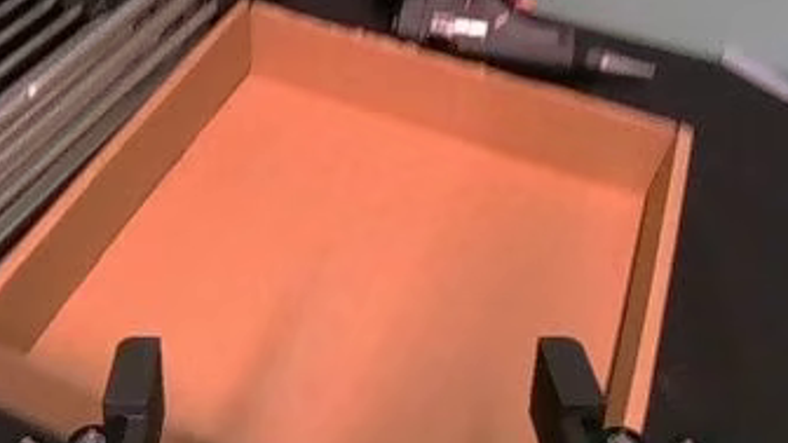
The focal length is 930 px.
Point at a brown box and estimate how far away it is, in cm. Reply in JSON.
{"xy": [345, 221], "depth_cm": 37.3}
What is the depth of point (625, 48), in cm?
47.4
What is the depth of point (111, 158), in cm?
34.1
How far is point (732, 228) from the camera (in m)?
0.379
